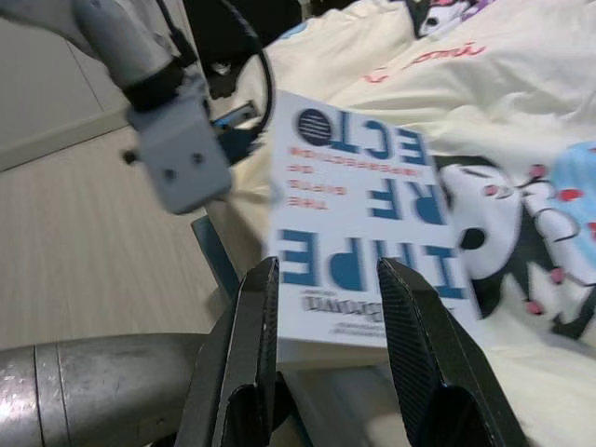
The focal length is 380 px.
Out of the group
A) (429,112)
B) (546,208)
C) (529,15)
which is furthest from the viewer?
(529,15)

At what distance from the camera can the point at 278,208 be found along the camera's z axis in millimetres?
227

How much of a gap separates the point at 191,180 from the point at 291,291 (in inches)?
3.22

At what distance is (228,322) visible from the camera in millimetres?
81

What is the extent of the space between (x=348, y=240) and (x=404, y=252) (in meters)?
0.036

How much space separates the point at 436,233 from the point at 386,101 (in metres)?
0.167

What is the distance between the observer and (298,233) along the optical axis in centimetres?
22.0

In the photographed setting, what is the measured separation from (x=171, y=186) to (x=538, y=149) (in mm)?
267

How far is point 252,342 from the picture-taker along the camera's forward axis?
7.4cm

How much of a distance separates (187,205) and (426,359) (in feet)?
0.531

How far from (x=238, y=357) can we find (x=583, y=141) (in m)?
0.326

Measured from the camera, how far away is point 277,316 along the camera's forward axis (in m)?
0.094

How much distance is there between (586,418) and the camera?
0.154 m

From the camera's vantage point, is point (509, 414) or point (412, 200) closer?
point (509, 414)

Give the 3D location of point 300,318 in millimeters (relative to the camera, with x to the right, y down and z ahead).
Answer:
(2, 50, 188)

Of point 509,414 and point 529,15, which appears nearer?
point 509,414

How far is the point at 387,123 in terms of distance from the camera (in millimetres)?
313

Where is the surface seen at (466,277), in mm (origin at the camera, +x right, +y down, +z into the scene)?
(101, 35, 223)

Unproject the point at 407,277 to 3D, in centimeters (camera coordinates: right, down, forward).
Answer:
(2.8, 1.5, 9.6)

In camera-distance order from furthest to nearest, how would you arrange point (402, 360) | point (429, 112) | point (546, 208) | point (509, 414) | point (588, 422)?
point (429, 112) > point (546, 208) > point (588, 422) > point (402, 360) > point (509, 414)

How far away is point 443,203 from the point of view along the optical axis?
10.29 inches

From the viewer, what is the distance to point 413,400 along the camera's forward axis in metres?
0.078

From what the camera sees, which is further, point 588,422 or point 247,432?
point 588,422
